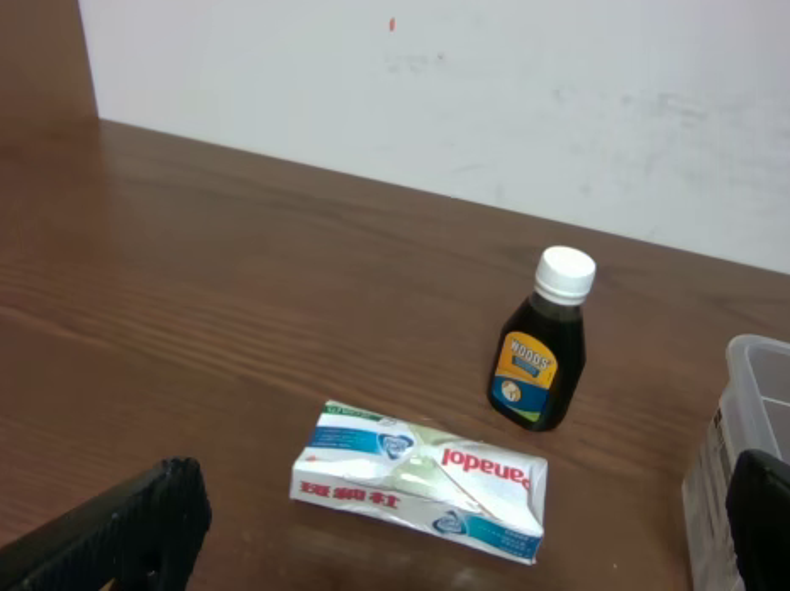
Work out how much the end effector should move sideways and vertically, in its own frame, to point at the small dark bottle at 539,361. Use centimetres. right 4.8, down 10.4
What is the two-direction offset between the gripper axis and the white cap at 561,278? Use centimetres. right 5.6, down 5.1
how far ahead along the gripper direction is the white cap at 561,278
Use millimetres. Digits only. 192
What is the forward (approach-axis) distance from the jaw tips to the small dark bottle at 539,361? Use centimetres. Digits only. 19.3
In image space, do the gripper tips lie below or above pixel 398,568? above
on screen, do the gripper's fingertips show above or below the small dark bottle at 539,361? below
